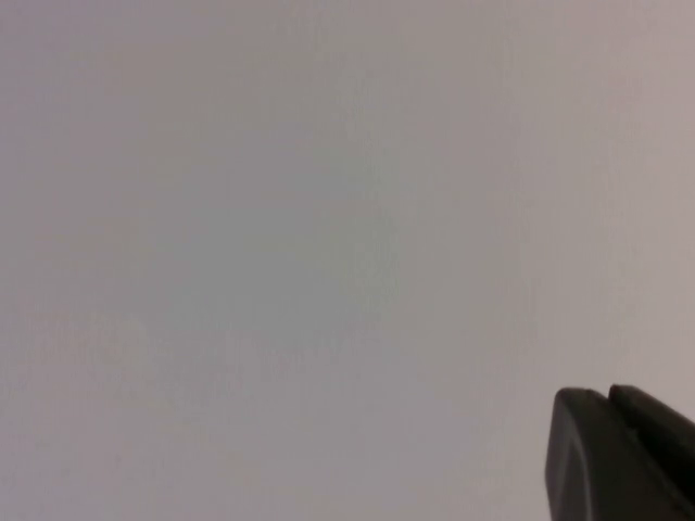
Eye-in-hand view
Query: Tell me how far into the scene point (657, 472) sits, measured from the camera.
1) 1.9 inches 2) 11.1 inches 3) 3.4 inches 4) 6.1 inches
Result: 3
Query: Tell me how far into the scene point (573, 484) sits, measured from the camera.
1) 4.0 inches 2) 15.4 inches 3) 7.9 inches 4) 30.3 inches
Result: 1
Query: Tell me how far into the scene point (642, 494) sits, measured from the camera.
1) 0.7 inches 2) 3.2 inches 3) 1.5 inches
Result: 2
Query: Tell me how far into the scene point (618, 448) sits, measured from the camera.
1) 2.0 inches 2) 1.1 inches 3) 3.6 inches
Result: 3
